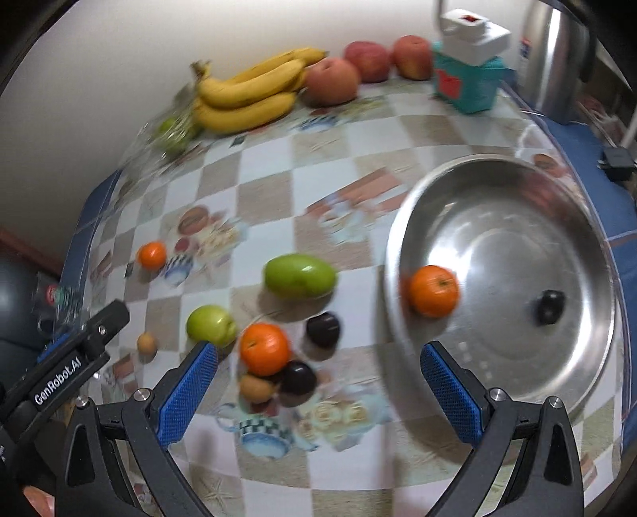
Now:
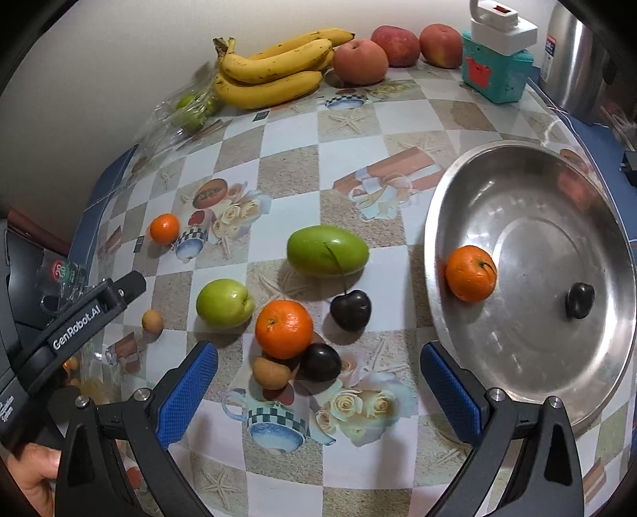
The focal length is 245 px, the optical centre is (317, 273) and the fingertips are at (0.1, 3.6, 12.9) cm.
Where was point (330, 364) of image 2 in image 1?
[307, 379]
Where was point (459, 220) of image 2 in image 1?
[425, 239]
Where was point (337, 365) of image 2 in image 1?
[314, 379]
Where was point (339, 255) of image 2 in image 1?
[310, 281]
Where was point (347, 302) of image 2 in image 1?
[319, 323]
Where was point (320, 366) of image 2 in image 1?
[298, 380]
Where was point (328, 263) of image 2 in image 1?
[300, 288]
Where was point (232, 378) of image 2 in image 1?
[222, 394]
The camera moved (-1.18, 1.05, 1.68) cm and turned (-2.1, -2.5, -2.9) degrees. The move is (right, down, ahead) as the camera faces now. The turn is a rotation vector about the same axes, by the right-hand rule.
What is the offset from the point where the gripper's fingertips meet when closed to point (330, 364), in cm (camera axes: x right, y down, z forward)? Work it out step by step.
Same point in image 1: (307, 379)
Lens distortion: too large to triangulate
Estimated depth ≈ 14.4 cm
Right of the camera ≈ 0.8 cm
Down from the camera ≈ 5.6 cm
Offset = (right, down, depth) - fingertips = (0.8, 5.6, 14.4) - (0.1, 3.6, 12.9) = (0.7, 2.0, 1.5) cm
If I closed now, would that point be between the fingertips? no
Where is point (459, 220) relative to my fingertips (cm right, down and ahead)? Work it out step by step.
Same point in image 1: (425, 239)
Lens distortion: too large to triangulate
Estimated depth ≈ 15.5 cm
Right of the camera ≈ 10.5 cm
Down from the camera ≈ -3.9 cm
Offset = (right, down, depth) - fingertips = (10.5, -3.9, 15.5) - (0.1, 3.6, 12.9) = (10.4, -7.5, 2.6) cm
If I closed now, would that point be between the fingertips? no
